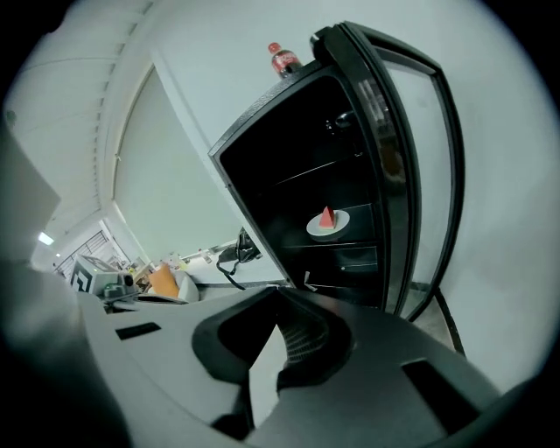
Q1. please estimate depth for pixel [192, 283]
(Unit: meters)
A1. 1.563 meters

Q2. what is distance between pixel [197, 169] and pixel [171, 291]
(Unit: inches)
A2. 64.1 inches

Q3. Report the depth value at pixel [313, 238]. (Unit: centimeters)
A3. 45.7 centimeters

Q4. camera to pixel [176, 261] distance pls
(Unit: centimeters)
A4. 171.9 centimeters

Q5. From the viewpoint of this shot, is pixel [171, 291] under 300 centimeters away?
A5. Yes

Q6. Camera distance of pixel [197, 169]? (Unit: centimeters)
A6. 88.6 centimeters

